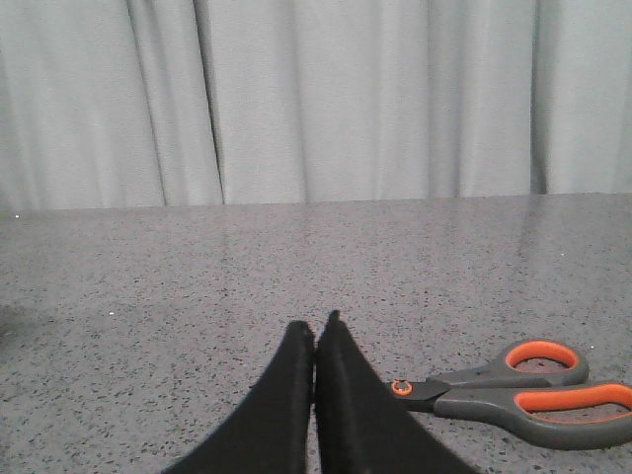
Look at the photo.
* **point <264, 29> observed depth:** 54.6 centimetres.
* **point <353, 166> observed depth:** 61.1 centimetres.
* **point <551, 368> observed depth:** 28.5 centimetres.
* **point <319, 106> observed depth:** 60.0 centimetres.
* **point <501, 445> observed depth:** 23.0 centimetres.
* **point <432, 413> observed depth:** 25.2 centimetres.
